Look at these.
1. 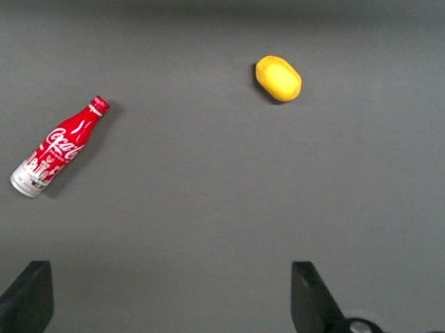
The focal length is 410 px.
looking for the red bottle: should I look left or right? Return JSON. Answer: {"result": "left"}
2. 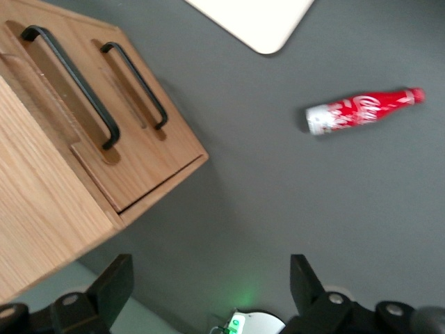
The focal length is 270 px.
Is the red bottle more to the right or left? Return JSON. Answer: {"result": "right"}
